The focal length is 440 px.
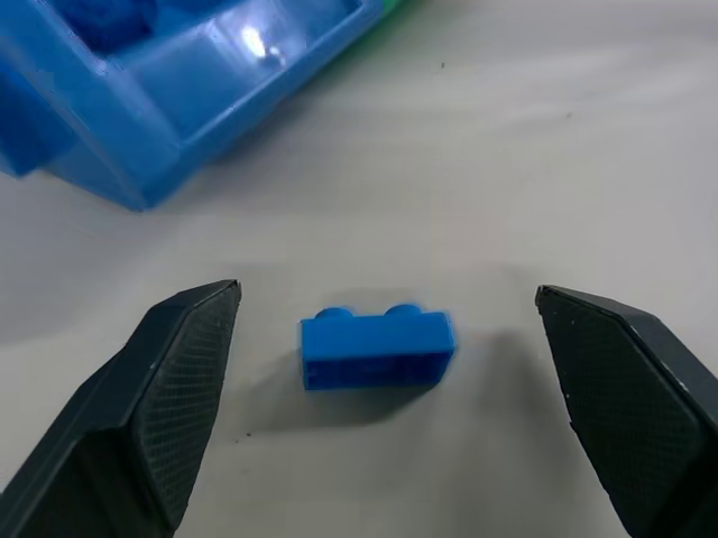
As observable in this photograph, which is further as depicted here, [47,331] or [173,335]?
[47,331]

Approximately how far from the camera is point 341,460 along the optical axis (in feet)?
0.30

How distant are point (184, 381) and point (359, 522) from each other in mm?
43

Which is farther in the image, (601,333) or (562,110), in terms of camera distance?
(562,110)

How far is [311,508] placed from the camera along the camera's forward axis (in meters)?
0.08

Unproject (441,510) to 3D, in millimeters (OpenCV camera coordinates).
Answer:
(16, 46, 84)

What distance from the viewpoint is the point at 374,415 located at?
3.85 inches

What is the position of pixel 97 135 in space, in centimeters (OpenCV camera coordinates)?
(-5.6, -2.9, 9.4)

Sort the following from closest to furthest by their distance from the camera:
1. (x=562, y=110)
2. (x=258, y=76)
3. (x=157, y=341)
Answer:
(x=157, y=341) < (x=258, y=76) < (x=562, y=110)

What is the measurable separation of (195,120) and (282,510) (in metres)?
0.09

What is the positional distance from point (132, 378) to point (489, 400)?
72mm

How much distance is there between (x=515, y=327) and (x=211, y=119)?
3.54 inches

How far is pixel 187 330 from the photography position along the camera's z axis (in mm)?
72

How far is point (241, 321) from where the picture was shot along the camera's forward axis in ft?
0.36

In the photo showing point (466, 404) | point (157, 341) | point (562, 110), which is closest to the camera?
point (157, 341)

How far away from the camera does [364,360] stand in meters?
0.09

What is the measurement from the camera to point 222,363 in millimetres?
98

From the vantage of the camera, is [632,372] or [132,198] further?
[132,198]

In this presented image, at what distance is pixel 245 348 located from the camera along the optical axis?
105 millimetres

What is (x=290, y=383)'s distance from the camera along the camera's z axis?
0.10 meters

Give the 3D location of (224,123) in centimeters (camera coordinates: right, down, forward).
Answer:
(-3.3, -3.7, 11.0)

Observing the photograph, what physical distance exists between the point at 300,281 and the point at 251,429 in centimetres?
3.9
